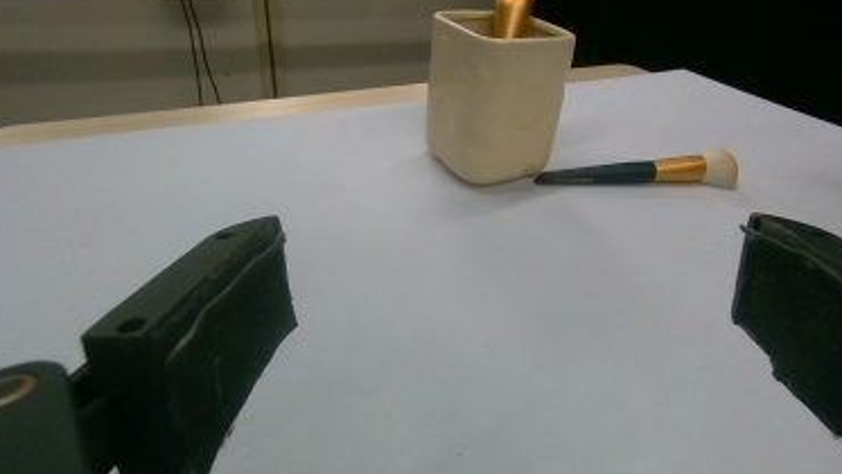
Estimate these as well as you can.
What's the grasp width for the cream square cup?
95mm
Compare the brush at pixel <709, 168> with the cream square cup: which one is closer to the camera?
the cream square cup
